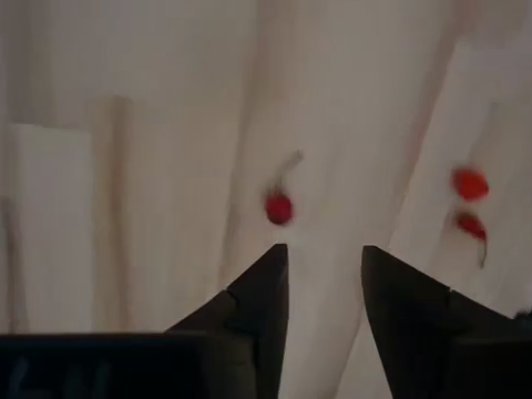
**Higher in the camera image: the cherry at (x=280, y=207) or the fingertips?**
The cherry at (x=280, y=207) is higher in the camera image.

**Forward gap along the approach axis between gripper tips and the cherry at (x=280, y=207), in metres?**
Something like 0.14 metres.

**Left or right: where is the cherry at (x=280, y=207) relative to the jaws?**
Easy: left.

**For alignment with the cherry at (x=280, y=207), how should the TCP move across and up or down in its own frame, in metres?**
The gripper should go 0.02 metres to the left and 0.04 metres down.

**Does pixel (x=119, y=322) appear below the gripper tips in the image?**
Yes.

